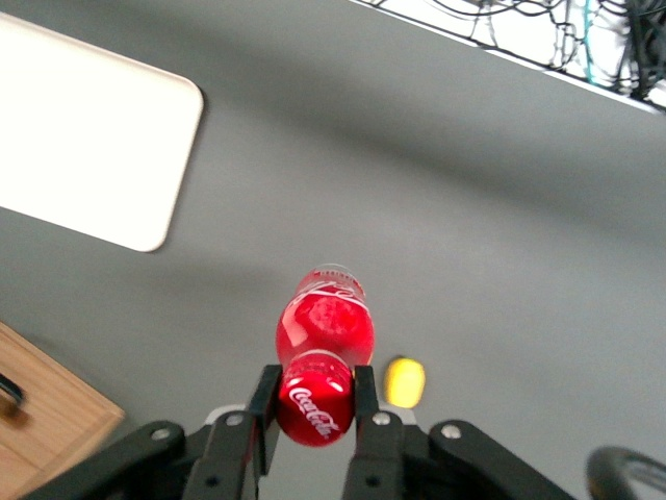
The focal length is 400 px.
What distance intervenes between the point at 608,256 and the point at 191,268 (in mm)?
658

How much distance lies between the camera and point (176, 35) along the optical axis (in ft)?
1.90

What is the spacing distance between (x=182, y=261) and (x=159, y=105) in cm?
23.5

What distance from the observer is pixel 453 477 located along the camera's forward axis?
9.4cm

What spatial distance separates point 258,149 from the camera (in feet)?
1.97

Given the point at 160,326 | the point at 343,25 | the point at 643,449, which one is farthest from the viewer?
the point at 643,449

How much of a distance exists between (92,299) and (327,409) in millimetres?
624

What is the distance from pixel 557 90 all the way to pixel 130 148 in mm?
649

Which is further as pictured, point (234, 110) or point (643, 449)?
point (643, 449)

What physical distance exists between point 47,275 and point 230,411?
654mm

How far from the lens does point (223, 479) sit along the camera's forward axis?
7.8cm

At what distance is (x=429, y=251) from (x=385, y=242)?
2.76 inches

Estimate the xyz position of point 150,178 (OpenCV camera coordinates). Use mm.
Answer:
(-282, -108, 600)

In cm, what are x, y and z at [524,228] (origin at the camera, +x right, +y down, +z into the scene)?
(29.3, -3.4, 62.6)

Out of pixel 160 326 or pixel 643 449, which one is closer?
pixel 160 326

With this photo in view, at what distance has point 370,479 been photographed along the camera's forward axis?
0.08m

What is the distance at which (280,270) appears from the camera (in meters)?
0.62

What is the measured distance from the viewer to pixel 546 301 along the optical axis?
2.101ft

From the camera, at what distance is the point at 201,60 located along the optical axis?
585mm

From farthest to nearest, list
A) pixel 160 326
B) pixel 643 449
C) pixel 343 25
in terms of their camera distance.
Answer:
pixel 643 449
pixel 160 326
pixel 343 25

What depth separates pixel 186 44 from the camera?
1.909 feet

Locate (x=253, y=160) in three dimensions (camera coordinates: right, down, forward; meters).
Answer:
(-0.127, -0.135, 0.603)

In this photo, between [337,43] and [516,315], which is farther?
[516,315]
